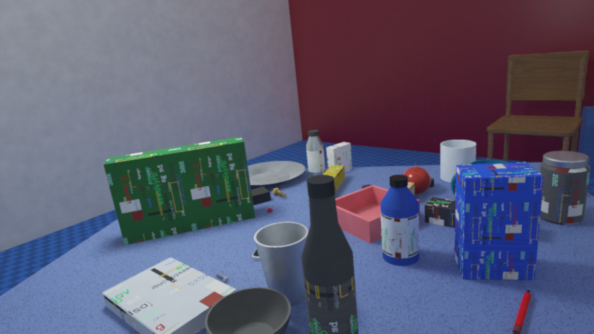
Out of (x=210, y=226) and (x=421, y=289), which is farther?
(x=210, y=226)

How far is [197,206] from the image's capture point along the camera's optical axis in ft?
2.838

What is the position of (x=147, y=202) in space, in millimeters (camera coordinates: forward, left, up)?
(832, 321, -76)

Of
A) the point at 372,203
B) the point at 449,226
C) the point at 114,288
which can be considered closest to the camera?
the point at 114,288

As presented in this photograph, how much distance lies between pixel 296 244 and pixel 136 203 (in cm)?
44.1

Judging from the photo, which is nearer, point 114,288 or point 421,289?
point 421,289

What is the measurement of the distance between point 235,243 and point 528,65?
2420mm

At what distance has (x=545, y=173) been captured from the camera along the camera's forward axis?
72.9 cm

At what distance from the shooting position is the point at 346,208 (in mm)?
867

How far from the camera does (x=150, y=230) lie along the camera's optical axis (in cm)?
85.0

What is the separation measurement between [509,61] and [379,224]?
2270 mm

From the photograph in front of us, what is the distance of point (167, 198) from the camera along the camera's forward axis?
0.842 m

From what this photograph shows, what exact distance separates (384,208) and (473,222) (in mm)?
136

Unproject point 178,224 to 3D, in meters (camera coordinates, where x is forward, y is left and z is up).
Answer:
(0.863, 0.265, -0.128)

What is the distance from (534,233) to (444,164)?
45.3 cm

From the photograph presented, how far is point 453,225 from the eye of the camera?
30.05 inches

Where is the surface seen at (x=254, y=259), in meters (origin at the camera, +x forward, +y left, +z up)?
(0.724, 0.079, -0.173)

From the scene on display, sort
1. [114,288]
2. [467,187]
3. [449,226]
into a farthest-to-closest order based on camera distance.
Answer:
1. [449,226]
2. [114,288]
3. [467,187]

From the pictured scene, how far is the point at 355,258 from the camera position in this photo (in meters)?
0.697

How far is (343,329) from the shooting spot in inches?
17.61

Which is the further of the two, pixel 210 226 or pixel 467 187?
pixel 210 226

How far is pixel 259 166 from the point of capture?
1.253 metres

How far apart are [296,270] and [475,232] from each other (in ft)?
0.892
